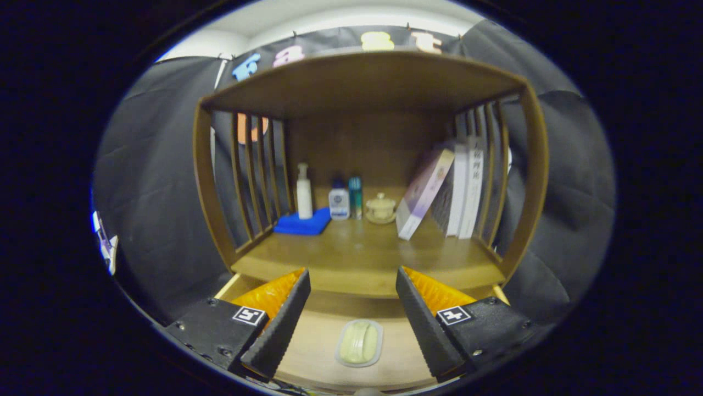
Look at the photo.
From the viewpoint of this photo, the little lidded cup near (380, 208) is 18 inches away.
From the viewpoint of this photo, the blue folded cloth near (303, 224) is 18 inches away.
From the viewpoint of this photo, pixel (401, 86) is 10 inches away.
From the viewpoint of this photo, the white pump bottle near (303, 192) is 20 inches away.
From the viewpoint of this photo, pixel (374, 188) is 21 inches away.
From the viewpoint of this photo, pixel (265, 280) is 10 inches away.
